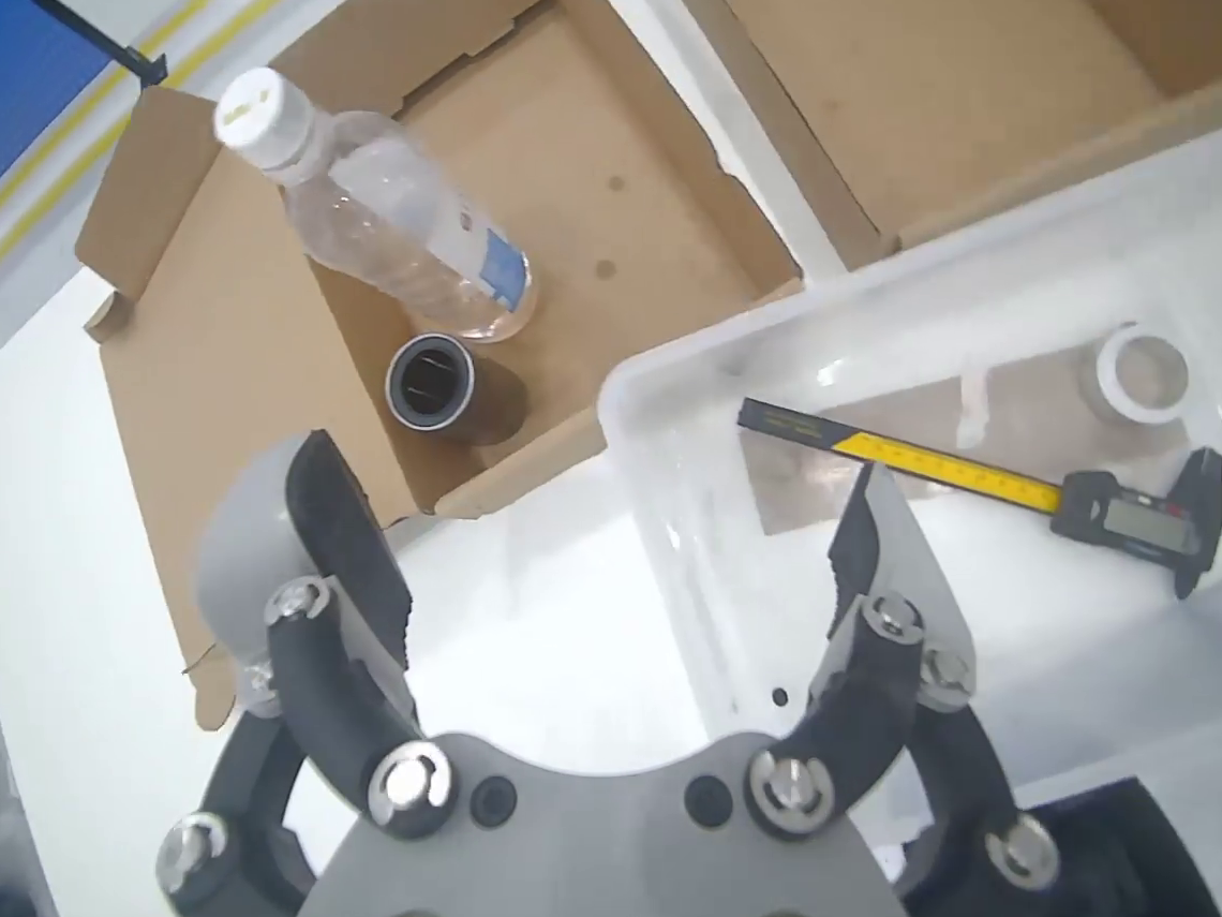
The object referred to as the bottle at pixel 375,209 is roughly 17.2 centimeters long.
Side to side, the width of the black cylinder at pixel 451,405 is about 4.4 centimeters.
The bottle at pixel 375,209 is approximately 6.2 centimeters in width.
